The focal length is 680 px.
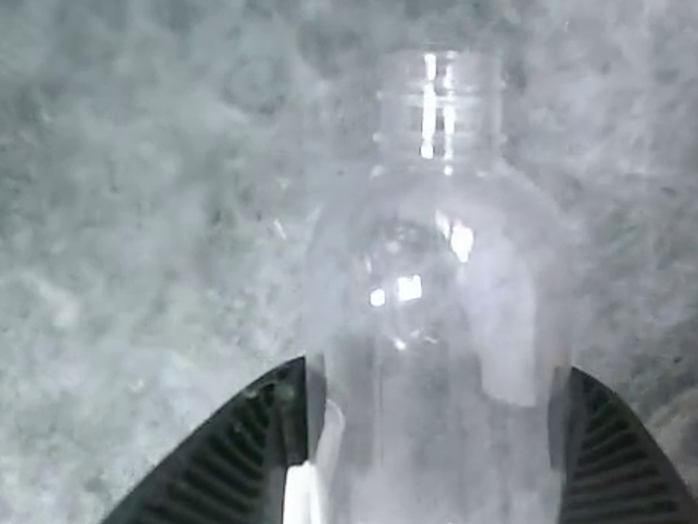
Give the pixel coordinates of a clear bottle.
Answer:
[435,290]

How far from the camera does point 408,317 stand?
0.386ft

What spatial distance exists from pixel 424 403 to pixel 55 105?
0.262 ft

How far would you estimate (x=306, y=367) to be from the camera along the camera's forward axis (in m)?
0.123

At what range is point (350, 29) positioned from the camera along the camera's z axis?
0.111 m

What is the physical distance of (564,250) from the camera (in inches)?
4.73

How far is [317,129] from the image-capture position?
117 mm

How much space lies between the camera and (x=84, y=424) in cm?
14.0

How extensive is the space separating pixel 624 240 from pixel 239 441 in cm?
7.6

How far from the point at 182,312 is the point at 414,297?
4.4 centimetres

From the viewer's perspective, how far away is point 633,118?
0.374 ft

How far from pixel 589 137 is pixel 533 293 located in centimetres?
2.9

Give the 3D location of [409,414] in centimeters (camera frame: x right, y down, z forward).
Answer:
(1.1, 2.7, 12.2)

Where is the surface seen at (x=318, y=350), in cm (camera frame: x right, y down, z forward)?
(-0.5, 1.6, 12.3)

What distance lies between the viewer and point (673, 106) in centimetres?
11.3
